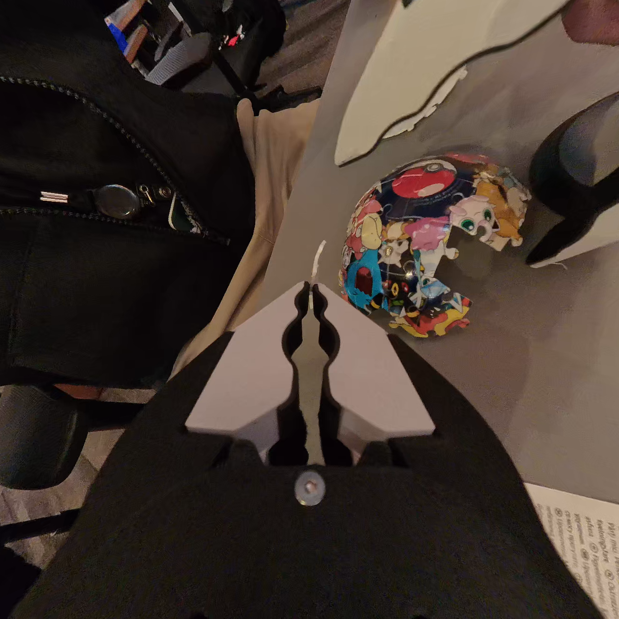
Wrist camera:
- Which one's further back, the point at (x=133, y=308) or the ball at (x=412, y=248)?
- The point at (x=133, y=308)
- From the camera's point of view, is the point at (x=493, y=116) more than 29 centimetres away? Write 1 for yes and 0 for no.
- 0
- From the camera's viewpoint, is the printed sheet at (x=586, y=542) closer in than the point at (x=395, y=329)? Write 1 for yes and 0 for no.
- 1
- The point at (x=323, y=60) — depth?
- Approx. 163.8 centimetres
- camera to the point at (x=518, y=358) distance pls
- Approx. 13.9 centimetres
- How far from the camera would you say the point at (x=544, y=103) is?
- Approx. 17.6 centimetres
